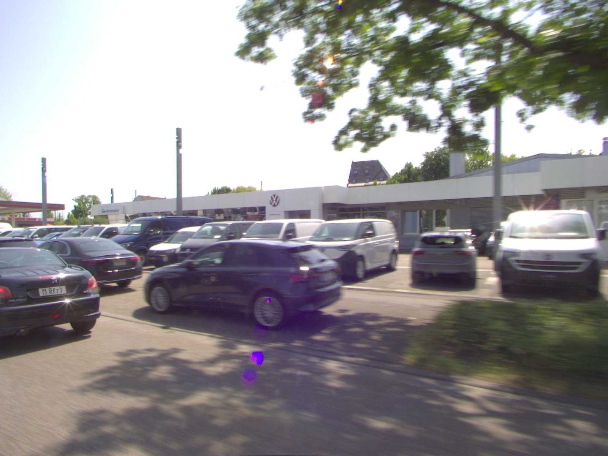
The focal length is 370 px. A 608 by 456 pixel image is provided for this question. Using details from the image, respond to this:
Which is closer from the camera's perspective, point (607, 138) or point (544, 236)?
point (544, 236)

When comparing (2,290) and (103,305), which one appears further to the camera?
(103,305)

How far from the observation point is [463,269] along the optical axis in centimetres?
1016

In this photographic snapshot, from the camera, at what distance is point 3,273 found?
15.1 feet

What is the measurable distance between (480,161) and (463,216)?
55.0 ft

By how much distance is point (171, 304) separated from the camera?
720 cm

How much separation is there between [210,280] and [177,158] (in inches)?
670

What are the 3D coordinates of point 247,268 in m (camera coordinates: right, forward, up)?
(-0.98, 6.45, -0.67)

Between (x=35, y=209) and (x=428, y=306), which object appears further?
(x=35, y=209)

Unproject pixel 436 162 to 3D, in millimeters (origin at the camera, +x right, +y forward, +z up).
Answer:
(23107, 67391, 11100)

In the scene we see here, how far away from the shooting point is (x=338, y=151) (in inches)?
358

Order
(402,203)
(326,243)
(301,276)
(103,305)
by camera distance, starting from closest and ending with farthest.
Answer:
(103,305), (301,276), (326,243), (402,203)

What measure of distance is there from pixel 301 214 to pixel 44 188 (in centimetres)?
2175

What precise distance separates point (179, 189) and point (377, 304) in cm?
1674

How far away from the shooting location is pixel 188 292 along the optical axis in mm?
6995

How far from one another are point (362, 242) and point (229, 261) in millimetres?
6077

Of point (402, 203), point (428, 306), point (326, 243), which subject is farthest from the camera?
point (402, 203)

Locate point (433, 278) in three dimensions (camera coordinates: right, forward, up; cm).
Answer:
(361, 1068, -136)

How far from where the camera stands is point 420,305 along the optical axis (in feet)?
26.0

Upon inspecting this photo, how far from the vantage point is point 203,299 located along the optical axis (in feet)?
22.2

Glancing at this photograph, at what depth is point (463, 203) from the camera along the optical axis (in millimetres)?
24268

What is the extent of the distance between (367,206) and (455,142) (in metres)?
19.7

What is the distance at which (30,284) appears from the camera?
4.47m
